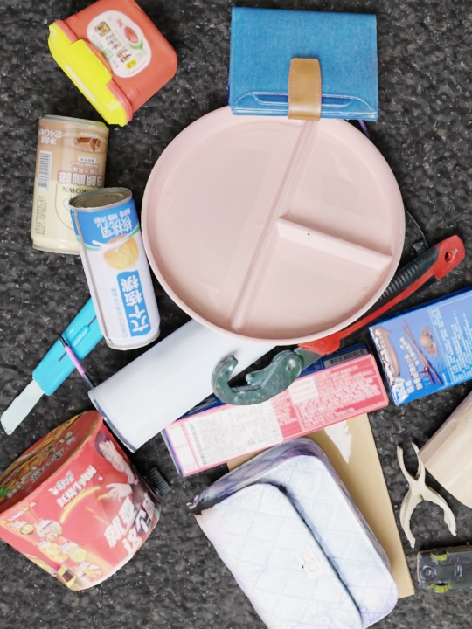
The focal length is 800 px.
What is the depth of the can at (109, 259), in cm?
69.8
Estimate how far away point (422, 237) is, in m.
0.751
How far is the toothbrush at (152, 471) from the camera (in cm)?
76.1
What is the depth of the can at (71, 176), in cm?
70.8
